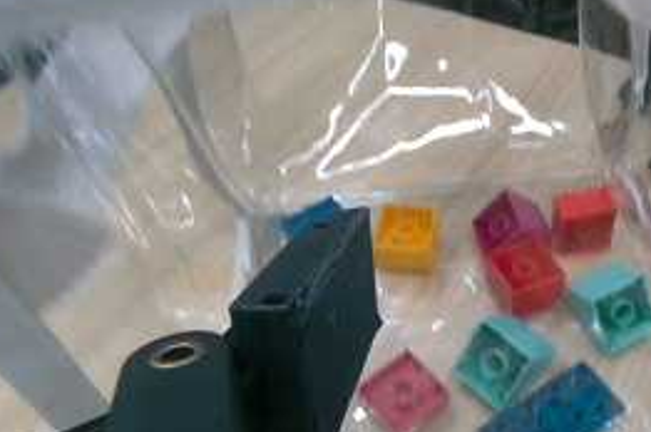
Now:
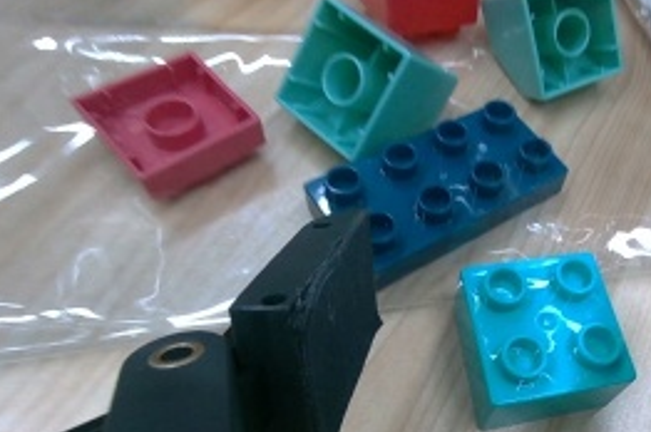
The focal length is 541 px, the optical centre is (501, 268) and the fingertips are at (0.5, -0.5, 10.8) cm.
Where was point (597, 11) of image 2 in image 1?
[638, 298]
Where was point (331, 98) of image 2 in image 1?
[486, 374]
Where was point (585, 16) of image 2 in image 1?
[631, 302]
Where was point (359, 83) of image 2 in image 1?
[502, 366]
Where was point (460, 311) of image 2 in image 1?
out of view
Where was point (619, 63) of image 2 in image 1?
out of view
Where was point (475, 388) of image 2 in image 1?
out of view
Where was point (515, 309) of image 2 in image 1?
out of view
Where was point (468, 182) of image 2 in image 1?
[567, 422]
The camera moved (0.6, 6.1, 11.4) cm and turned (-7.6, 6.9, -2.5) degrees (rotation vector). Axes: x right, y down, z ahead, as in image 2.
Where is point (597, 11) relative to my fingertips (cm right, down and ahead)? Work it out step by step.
Match in image 1: (638, 298)
Lens distortion: small
Without the rotation = (638, 298) rotated by (7.6, -6.9, 2.5) degrees = (571, 231)
Parallax in y = 231 − 11 = 220 px
Pixels from centre = 231 − 268 = -37 px
Depth = (focal length × move down − pixels from centre × move ahead) ÷ parallax = (541 × 6.1 − (-37) × 11.4) ÷ 220 = (3300.1 − (-421.8)) ÷ 220 = 3721.9 ÷ 220 = 16.9 cm
Right of the camera = (x − centre x) × depth ÷ focal length = (597 − 501) × 16.9 ÷ 541 = 3.0 cm
Down from the camera = (y − centre y) × depth ÷ focal length = (11 − 268) × 16.9 ÷ 541 = -8.0 cm
Offset = (right, down, depth) − fingertips = (3.0, -8.0, 16.9) − (0.5, -0.5, 10.8) = (2.5, -7.5, 6.1) cm
Between the fingers? no
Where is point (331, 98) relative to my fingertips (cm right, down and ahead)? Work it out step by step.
Match in image 1: (486, 374)
Lens distortion: small
Without the rotation = (486, 374) rotated by (7.6, -6.9, 2.5) degrees = (418, 299)
Parallax in y = 299 − 98 = 201 px
Pixels from centre = 299 − 268 = 31 px
Depth = (focal length × move down − pixels from centre × move ahead) ÷ parallax = (541 × 6.1 − 31 × 11.4) ÷ 201 = (3300.1 − 353.4) ÷ 201 = 2946.7 ÷ 201 = 14.7 cm
Right of the camera = (x − centre x) × depth ÷ focal length = (331 − 501) × 14.7 ÷ 541 = -4.6 cm
Down from the camera = (y − centre y) × depth ÷ focal length = (98 − 268) × 14.7 ÷ 541 = -4.6 cm
Offset = (right, down, depth) − fingertips = (-4.6, -4.6, 14.7) − (0.5, -0.5, 10.8) = (-5.1, -4.1, 3.9) cm
Between the fingers? no
